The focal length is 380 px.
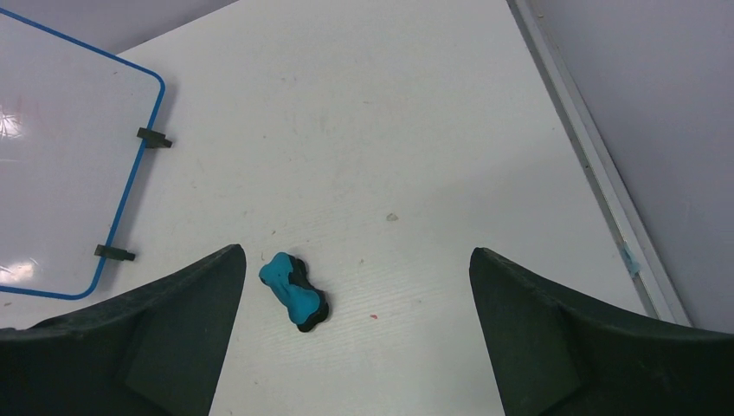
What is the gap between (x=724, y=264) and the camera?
0.248 m

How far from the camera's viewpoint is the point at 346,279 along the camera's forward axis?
372 millimetres

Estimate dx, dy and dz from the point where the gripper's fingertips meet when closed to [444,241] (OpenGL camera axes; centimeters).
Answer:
(7.9, -1.4, -20.6)

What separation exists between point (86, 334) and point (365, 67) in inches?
16.77

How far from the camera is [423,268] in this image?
0.353 metres

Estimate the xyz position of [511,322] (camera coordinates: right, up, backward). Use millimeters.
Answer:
(43, -34, -110)

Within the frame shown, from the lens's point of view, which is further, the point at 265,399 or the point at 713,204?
the point at 265,399

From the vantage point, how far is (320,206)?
15.91 inches

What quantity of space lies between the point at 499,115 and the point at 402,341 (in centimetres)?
24.0

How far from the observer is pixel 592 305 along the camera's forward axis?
88 mm

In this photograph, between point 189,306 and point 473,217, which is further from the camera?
point 473,217

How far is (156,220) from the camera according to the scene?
1.523ft

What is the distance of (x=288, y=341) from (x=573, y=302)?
32.5cm

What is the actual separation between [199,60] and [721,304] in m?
0.622

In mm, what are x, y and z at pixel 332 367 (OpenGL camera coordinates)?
(-29, -149, -349)

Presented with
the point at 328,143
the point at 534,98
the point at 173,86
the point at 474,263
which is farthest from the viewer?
the point at 173,86

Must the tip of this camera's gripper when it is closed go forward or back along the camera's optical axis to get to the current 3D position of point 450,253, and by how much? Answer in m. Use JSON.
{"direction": "forward", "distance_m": 0.201}

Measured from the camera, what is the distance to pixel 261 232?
0.416 meters

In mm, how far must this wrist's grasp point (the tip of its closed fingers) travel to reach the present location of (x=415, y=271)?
216

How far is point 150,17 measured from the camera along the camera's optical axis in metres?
0.550

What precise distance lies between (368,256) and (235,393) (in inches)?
7.42

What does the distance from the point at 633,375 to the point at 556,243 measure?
0.293 metres

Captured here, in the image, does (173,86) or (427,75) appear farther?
(173,86)

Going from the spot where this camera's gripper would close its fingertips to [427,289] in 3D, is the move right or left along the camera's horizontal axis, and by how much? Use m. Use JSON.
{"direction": "right", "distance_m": 0.061}

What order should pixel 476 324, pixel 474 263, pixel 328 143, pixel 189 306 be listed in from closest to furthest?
pixel 189 306
pixel 474 263
pixel 476 324
pixel 328 143

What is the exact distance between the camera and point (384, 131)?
0.410 m

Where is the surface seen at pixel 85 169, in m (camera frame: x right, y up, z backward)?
(-0.334, 0.046, -0.445)
